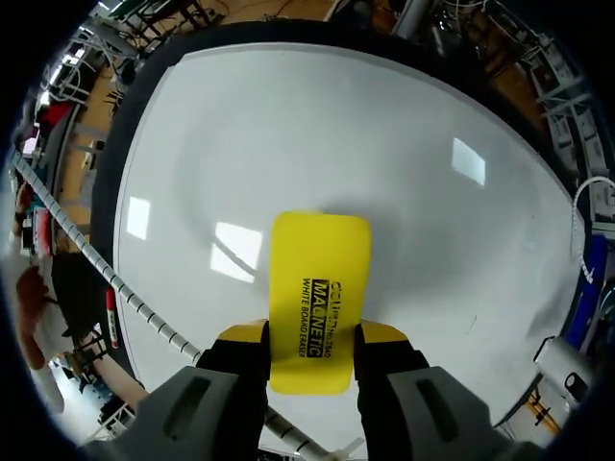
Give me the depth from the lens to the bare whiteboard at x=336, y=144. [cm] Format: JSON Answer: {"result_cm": 15.3}
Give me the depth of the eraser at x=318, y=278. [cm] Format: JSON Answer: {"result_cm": 9.3}
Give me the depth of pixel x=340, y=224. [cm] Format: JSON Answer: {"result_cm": 9.3}
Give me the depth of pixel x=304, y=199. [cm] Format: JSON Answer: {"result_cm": 15.7}
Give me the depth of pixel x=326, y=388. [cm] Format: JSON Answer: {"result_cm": 9.4}
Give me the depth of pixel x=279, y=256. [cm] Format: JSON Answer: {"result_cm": 9.3}
